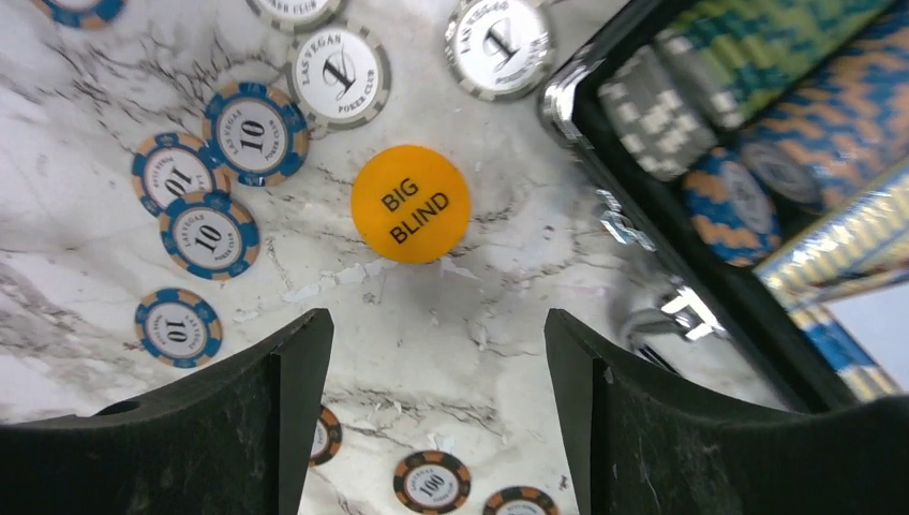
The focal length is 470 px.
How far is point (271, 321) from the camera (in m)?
0.213
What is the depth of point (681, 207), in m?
0.150
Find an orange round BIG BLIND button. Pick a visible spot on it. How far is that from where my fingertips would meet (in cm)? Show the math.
Where the fingertips would meet: pixel (440, 319), depth ≈ 14.9 cm
Orange round BIG BLIND button: pixel (412, 193), depth ≈ 18.9 cm
Ahead = object depth − fingertip depth = 18.9 − 14.9 = 4.0 cm
Right of the fingertips ≈ -1.3 cm
Down from the fingertips ≈ -4.6 cm
Straight-line distance = √(ahead² + right² + down²) = √(4.0² + (-1.3)² + (-4.6)²) = 6.2 cm
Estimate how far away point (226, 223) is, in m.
0.194
